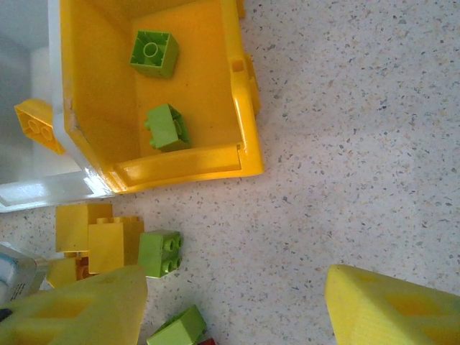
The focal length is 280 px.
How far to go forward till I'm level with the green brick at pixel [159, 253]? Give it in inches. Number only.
3.6
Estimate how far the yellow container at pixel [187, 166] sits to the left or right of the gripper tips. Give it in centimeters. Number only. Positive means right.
-3.3
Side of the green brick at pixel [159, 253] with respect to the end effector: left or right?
left
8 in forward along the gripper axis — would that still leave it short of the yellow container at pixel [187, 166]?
no
